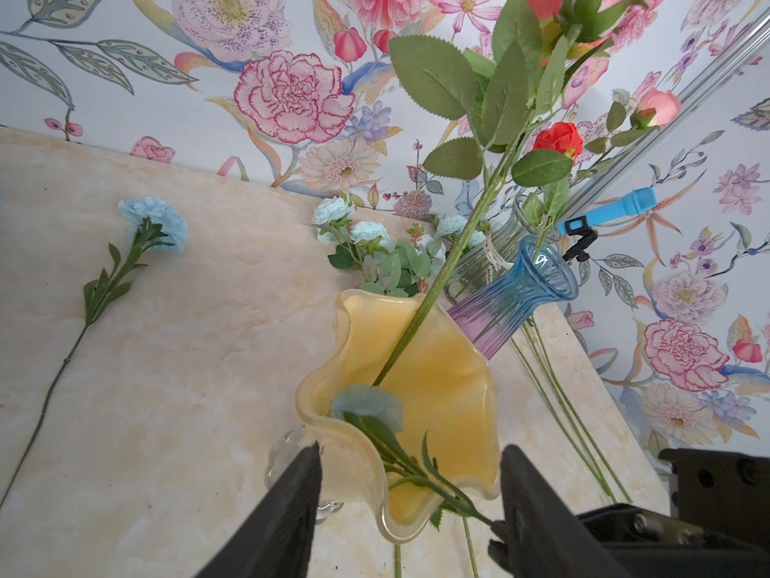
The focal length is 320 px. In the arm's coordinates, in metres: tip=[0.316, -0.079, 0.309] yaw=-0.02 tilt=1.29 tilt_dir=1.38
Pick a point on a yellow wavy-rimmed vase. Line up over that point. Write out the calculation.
Yellow wavy-rimmed vase: at (445, 379)
Spot straight below the gripper: (239, 565)
Gap right in the picture ≈ 0.085 m
Gap up in the picture ≈ 0.093 m
Picture right, in the arm's axes = (cos(yaw), sin(yaw)) = (cos(-0.02), sin(-0.02)) = (1.000, -0.020)
Picture up, in the arm's axes = (-sin(yaw), cos(yaw)) = (0.020, 1.000)
Move = gap right · picture right + gap up · picture up = 0.085 · (1.000, -0.020) + 0.093 · (0.020, 1.000) = (0.087, 0.091) m
Goal = tip + move = (0.316, -0.079) + (0.087, 0.091) = (0.403, 0.012) m
Distance to move = √(0.087² + 0.091²) = 0.126 m
Lined up already (within 0.02 m)? 0.126 ≥ 0.02, so no
